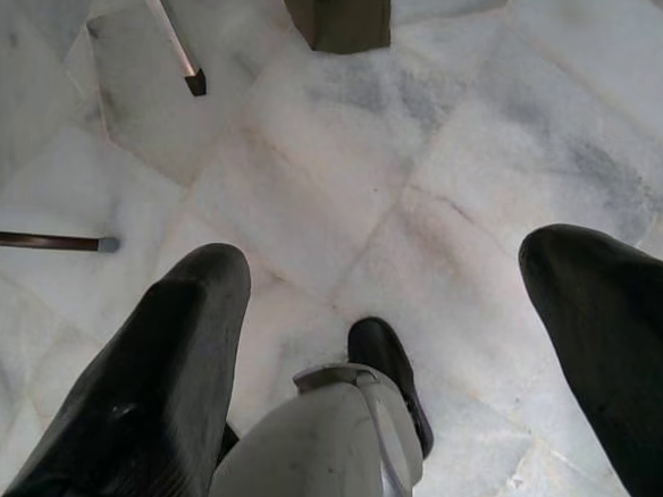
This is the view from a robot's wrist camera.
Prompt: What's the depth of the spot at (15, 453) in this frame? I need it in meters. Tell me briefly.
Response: The camera is separated from the spot at (15, 453) by 0.708 meters.

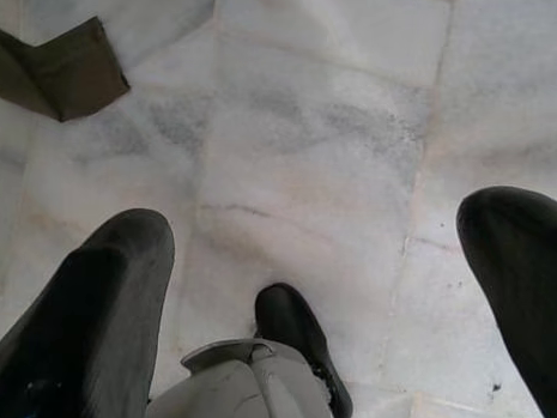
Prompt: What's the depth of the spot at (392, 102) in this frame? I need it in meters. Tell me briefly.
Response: The camera is separated from the spot at (392, 102) by 0.629 meters.

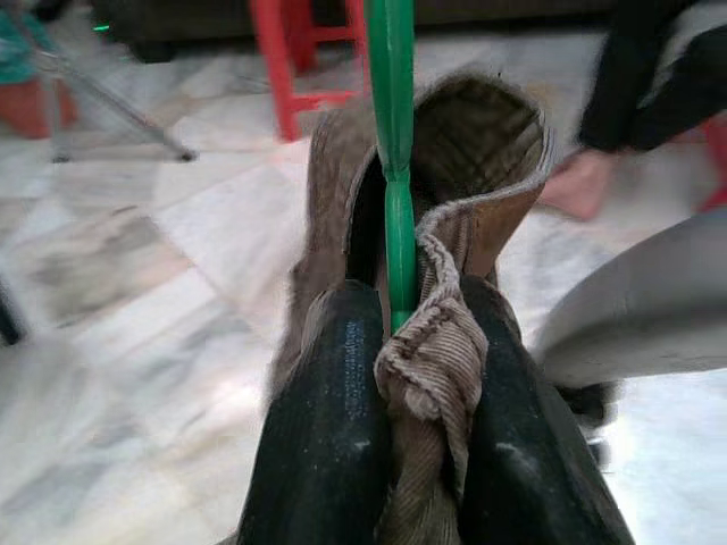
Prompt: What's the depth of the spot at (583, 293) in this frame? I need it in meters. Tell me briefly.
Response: The camera is separated from the spot at (583, 293) by 0.370 meters.

